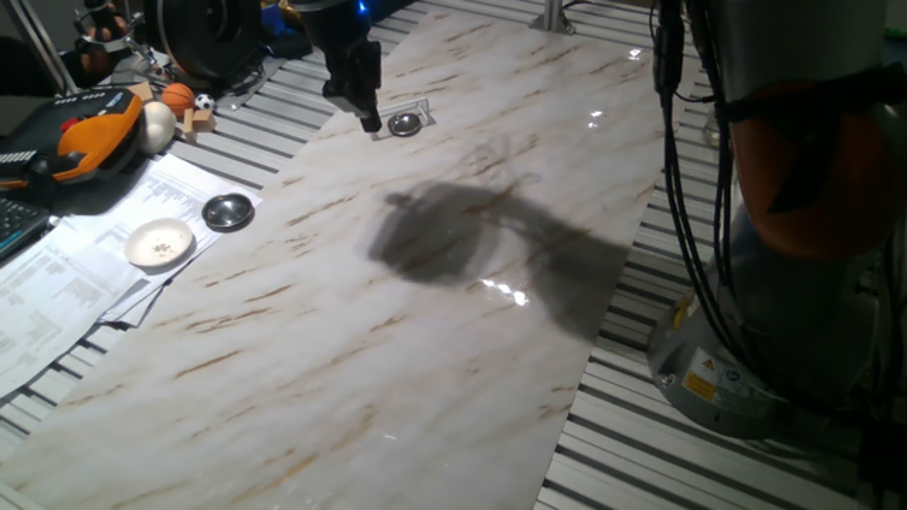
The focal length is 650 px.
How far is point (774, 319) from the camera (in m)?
0.658
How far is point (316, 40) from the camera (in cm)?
73.8
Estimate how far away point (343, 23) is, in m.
0.721
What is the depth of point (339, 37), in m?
0.729
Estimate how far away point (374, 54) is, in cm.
82.2
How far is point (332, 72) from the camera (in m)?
0.752
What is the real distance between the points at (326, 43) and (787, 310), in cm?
56.7
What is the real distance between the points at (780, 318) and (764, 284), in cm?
3.7
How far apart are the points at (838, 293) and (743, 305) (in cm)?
9.0
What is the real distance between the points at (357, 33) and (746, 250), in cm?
48.3
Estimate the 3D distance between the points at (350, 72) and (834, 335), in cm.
59.8
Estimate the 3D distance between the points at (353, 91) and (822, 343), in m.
0.592
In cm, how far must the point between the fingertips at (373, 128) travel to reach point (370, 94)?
4.7
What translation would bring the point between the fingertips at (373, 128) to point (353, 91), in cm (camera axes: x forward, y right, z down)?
-5.5, -1.7, -3.4
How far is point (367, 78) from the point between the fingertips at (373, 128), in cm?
6.8
